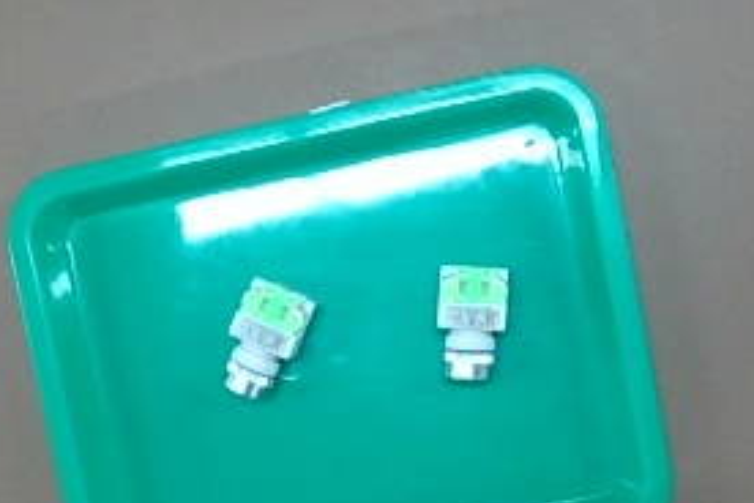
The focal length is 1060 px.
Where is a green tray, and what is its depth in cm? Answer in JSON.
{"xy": [378, 477], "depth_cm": 62.3}
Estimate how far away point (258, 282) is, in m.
0.611
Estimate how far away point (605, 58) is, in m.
0.592
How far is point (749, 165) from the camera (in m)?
0.590
